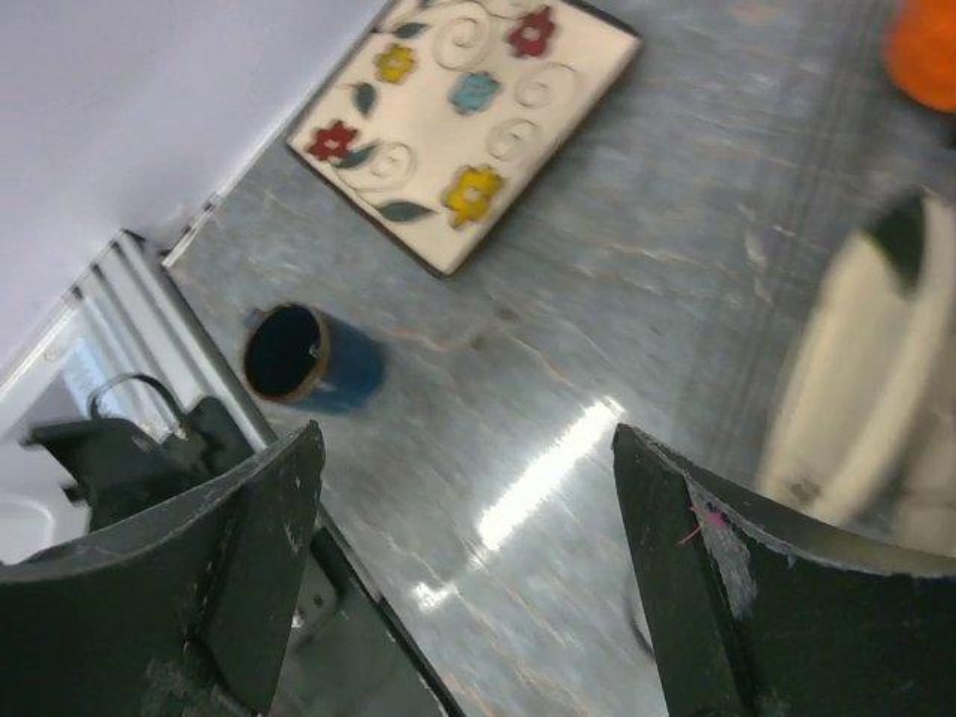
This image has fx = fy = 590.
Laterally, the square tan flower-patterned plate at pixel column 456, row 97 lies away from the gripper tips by ten millimetres to the left.
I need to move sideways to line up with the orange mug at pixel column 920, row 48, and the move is two hundred twenty-two millimetres to the right.
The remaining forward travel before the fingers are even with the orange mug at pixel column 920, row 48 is two hundred nineteen millimetres.
